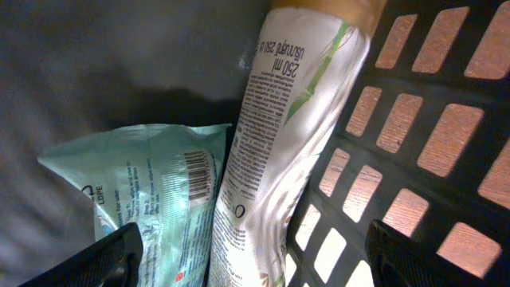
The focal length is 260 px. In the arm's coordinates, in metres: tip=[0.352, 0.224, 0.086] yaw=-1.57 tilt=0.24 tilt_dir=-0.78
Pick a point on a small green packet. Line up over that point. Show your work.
Small green packet: at (144, 168)
Going straight down, the gripper lands at: (244, 200)
Offset right in the picture ≈ -0.045 m
Offset up in the picture ≈ 0.014 m
Picture right, in the arm's axes = (cos(yaw), sin(yaw)) = (cos(-1.57), sin(-1.57)) = (0.001, -1.000)
Picture up, in the arm's axes = (-sin(yaw), cos(yaw)) = (1.000, 0.001)
Move = offset right · picture right + offset up · picture up = -0.045 · (0.001, -1.000) + 0.014 · (1.000, 0.001) = (0.014, 0.045) m
New position = tip + move = (0.352, 0.224) + (0.014, 0.045) = (0.366, 0.269) m
Length of the move = √(0.014² + 0.045²) = 0.047 m
Lined up before moving (within 0.02 m)? 0.047 ≥ 0.02, so no
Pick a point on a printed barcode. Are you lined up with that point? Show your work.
Printed barcode: at (197, 159)
Going straight down, the gripper lands at: (244, 200)
Offset right in the picture ≈ -0.022 m
Offset up in the picture ≈ 0.014 m
Picture right, in the arm's axes = (cos(yaw), sin(yaw)) = (cos(-1.57), sin(-1.57)) = (0.001, -1.000)
Picture up, in the arm's axes = (-sin(yaw), cos(yaw)) = (1.000, 0.001)
Move = offset right · picture right + offset up · picture up = -0.022 · (0.001, -1.000) + 0.014 · (1.000, 0.001) = (0.014, 0.022) m
New position = tip + move = (0.352, 0.224) + (0.014, 0.022) = (0.366, 0.246) m
Length of the move = √(0.014² + 0.022²) = 0.026 m
Lined up (within 0.02 m)? 0.026 ≥ 0.02, so no
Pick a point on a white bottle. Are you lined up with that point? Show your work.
White bottle: at (312, 48)
Going straight down, the gripper lands at: (244, 200)
Offset right in the picture ≈ 0.026 m
Offset up in the picture ≈ 0.067 m
Picture right, in the arm's axes = (cos(yaw), sin(yaw)) = (cos(-1.57), sin(-1.57)) = (0.001, -1.000)
Picture up, in the arm's axes = (-sin(yaw), cos(yaw)) = (1.000, 0.001)
Move = offset right · picture right + offset up · picture up = 0.026 · (0.001, -1.000) + 0.067 · (1.000, 0.001) = (0.067, -0.026) m
New position = tip + move = (0.352, 0.224) + (0.067, -0.026) = (0.419, 0.198) m
Length of the move = √(0.067² + (-0.026)²) = 0.072 m
Lined up (within 0.02 m)? 0.072 ≥ 0.02, so no
